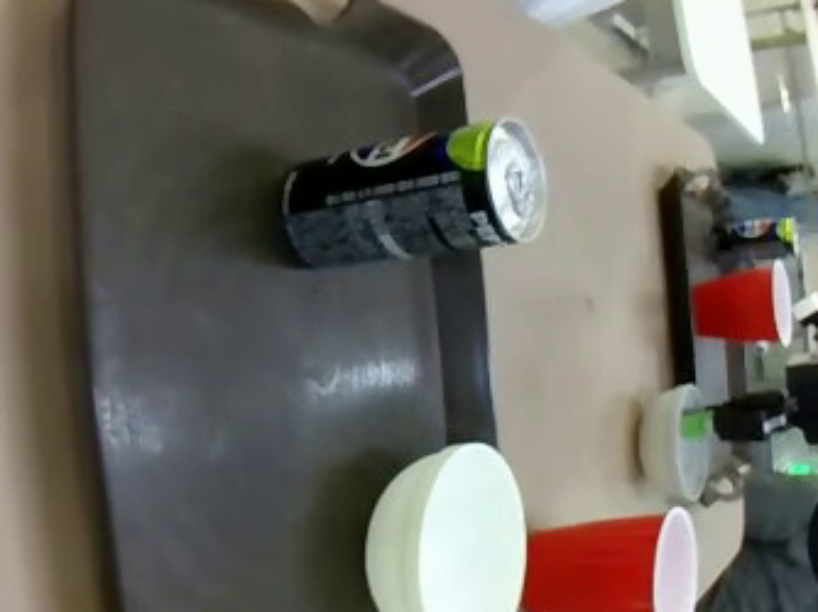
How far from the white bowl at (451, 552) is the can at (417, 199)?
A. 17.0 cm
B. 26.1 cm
A
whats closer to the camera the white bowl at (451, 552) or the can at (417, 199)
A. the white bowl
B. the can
B
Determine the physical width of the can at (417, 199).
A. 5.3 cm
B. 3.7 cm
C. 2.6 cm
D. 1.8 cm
A
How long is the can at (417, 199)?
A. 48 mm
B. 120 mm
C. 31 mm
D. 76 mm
B
